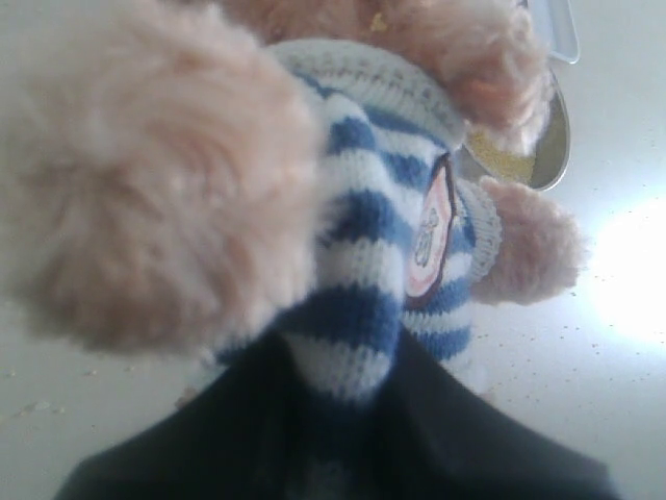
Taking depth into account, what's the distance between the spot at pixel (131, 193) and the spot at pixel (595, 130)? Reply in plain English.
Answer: From the spot at pixel (131, 193) to the spot at pixel (595, 130) it is 22.3 inches.
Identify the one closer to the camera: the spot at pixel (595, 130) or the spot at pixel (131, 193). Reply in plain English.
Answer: For the spot at pixel (595, 130) versus the spot at pixel (131, 193), closer to the camera is the spot at pixel (131, 193).
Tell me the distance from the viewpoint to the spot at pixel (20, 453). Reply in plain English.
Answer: The camera is separated from the spot at pixel (20, 453) by 7.9 inches.
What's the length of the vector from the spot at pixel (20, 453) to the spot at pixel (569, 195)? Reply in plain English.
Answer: Going straight from the spot at pixel (20, 453) to the spot at pixel (569, 195) covers 17.9 inches.
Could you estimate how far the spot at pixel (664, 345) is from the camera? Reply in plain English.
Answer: Seen from the camera, the spot at pixel (664, 345) lies at a depth of 19.4 inches.
